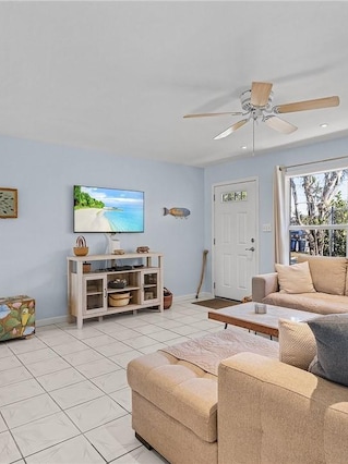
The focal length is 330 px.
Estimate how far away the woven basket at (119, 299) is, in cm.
456.2
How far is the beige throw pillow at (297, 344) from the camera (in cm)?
134.9
